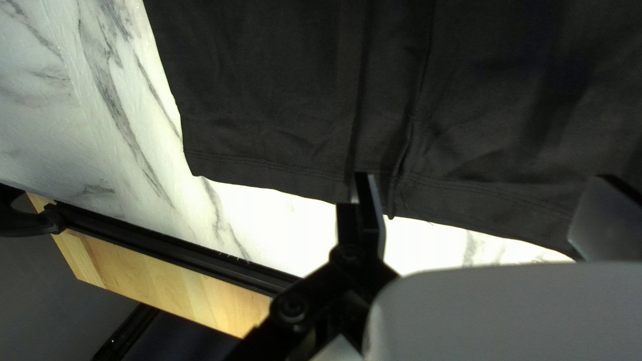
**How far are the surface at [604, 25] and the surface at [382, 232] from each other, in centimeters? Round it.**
12

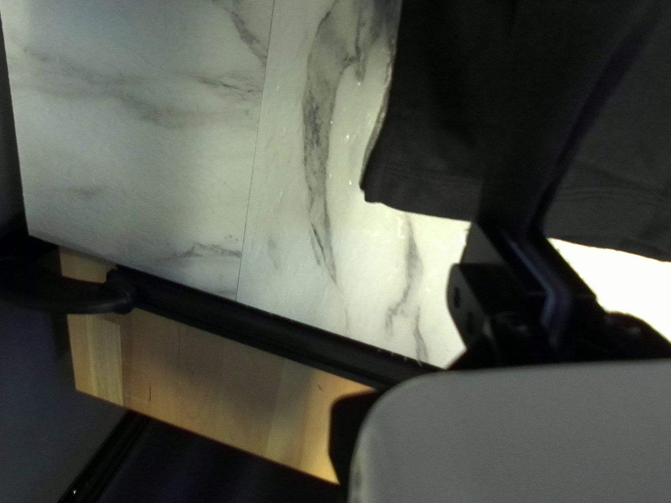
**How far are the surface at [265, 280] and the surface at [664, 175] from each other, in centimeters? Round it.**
21

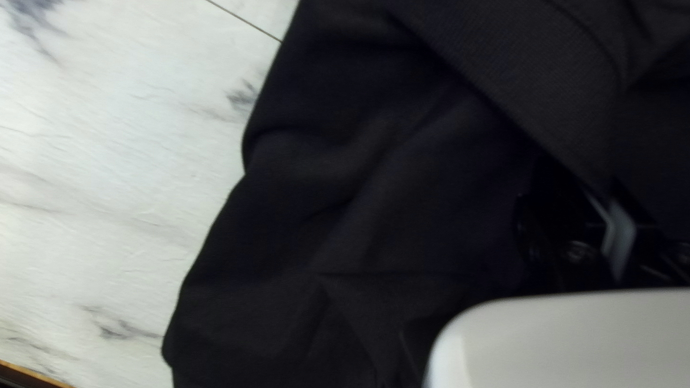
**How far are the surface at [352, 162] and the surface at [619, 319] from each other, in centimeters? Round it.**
13

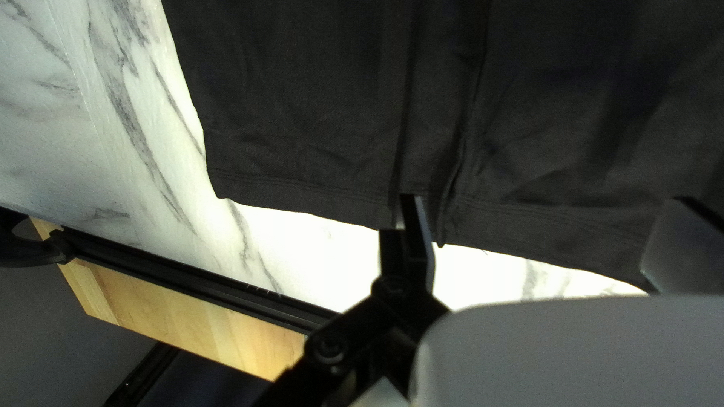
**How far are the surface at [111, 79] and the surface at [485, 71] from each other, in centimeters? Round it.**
21

